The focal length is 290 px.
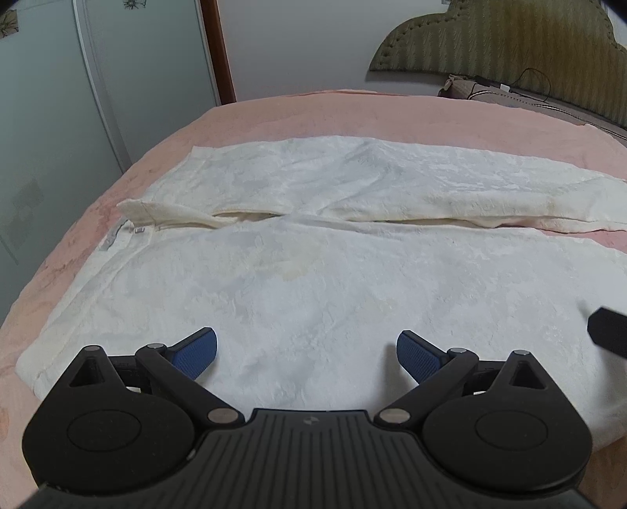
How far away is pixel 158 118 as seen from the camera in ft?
2.997

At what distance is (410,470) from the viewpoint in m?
0.043

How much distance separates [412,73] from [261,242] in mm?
1392

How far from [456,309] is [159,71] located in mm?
1241

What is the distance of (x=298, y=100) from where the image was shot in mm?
582

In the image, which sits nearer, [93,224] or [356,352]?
[356,352]

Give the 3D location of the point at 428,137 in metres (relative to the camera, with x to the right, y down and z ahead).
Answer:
(0.176, -0.189, 0.390)

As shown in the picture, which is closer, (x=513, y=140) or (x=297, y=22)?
(x=513, y=140)

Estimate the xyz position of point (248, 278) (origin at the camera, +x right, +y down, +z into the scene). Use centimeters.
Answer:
(-3.6, 1.0, 16.8)

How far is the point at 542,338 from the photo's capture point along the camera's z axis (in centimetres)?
12.4

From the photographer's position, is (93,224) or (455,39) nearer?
(93,224)

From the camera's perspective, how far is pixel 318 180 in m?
0.257

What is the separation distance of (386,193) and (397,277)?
104 mm

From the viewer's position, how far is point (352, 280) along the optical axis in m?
0.164

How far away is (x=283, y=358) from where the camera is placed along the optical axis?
133mm

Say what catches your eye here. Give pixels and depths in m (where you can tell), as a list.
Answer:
- pink bed cover (352, 114): 0.486 m
- cable (537, 86)

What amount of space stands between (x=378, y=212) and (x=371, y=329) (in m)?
0.107

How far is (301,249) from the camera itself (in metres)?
0.185
